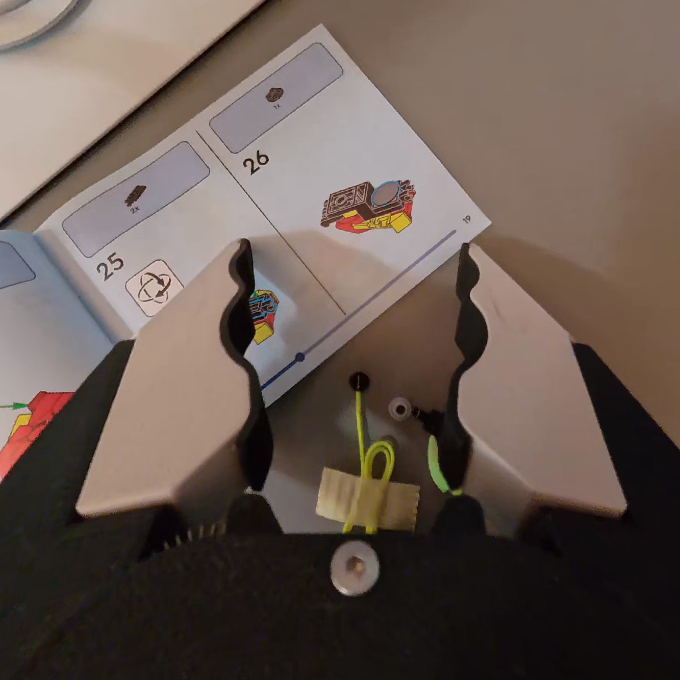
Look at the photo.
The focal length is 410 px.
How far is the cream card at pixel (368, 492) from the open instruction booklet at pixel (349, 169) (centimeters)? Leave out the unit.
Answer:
11.6
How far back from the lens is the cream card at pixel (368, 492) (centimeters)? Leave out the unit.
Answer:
14.7
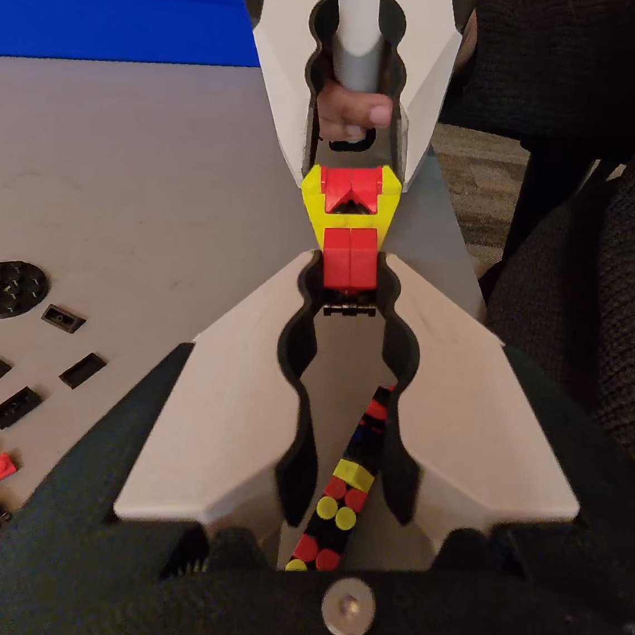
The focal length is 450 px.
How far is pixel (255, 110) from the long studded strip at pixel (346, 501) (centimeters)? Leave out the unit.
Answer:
29.5
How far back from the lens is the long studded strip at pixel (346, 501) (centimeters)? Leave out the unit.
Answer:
17.9
